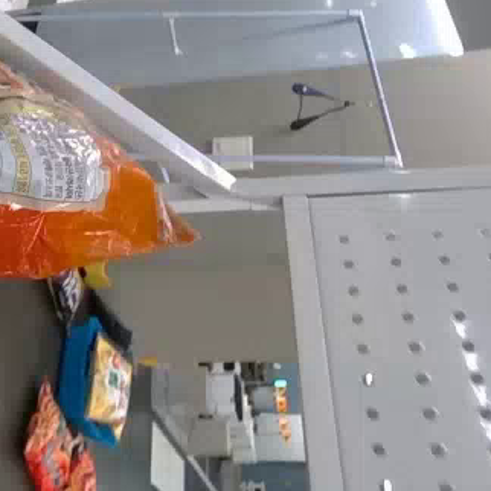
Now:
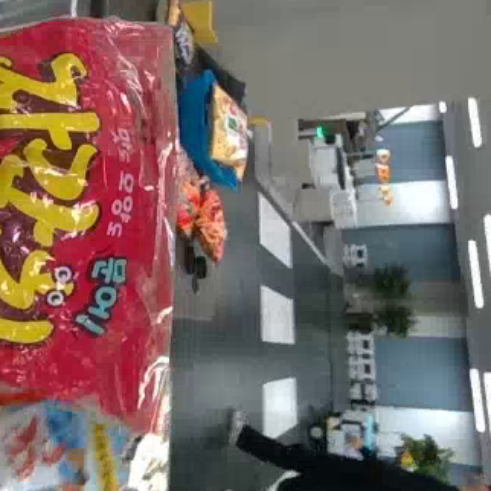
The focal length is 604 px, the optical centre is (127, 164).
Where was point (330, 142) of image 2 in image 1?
[228, 369]
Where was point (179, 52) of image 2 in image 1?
[65, 301]
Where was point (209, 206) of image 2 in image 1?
[81, 473]
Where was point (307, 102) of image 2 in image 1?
[196, 349]
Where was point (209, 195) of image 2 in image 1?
[82, 459]
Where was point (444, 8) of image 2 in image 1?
hidden
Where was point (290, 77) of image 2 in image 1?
[180, 323]
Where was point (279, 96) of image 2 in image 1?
[169, 341]
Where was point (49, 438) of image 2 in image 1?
out of view
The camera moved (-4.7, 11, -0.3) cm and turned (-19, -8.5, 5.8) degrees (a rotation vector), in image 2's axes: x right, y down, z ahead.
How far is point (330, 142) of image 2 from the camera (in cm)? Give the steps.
Same point in image 1: (228, 369)
Lens distortion: small
With the camera's turn undone = (228, 369) rotated by (19, 8.5, -5.8) degrees = (326, 149)
Parallax in y = 149 - 142 = 7 px, too small to triangulate
Estimated depth ≈ 665.8 cm
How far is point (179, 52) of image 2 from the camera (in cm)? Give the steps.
Same point in image 1: (65, 301)
Lens distortion: small
With the camera's turn undone = (65, 301) rotated by (19, 8.5, -5.8) degrees = (160, 99)
Parallax in y = 99 - 52 = 47 px
Pixels from centre = 99 - 164 = -65 px
Depth = (focal length · move down - pixels from centre · move ahead) / parallax = (604 · 11 - (-65) · (-0.3)) / 47 = (6644 - 19.5) / 47 = 6624.5 / 47 = 140.9 cm
